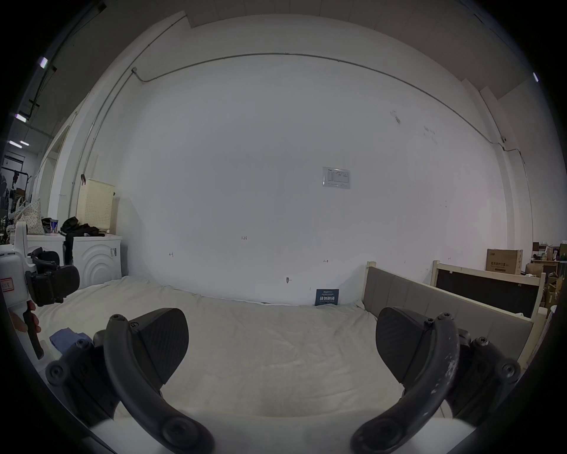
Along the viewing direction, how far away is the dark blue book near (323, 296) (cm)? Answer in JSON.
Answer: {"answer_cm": 117.5}
